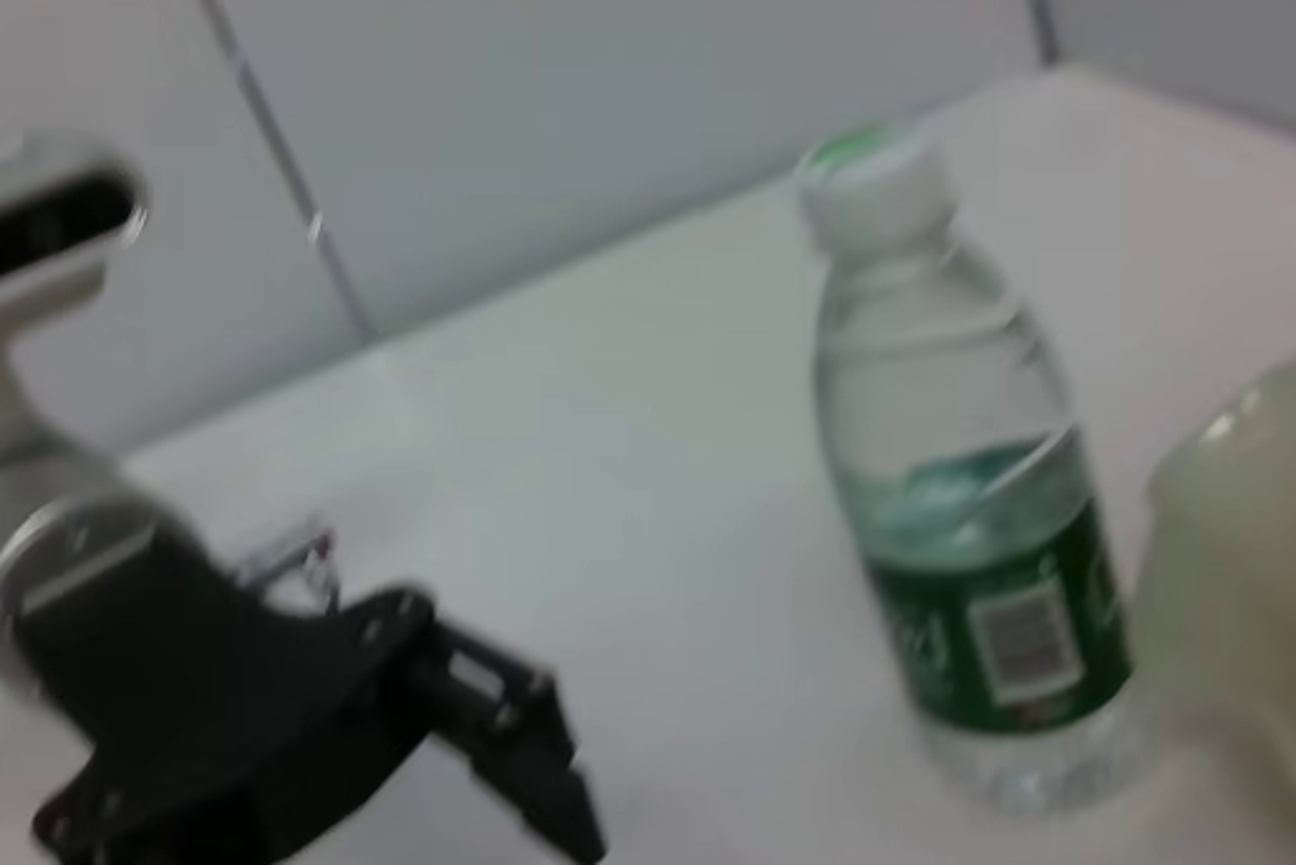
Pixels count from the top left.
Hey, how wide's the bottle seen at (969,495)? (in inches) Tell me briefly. Best guess: 2 inches.
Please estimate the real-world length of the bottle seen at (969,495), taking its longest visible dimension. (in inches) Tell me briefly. 7 inches end to end.
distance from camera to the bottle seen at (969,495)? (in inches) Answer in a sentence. The depth is 14 inches.
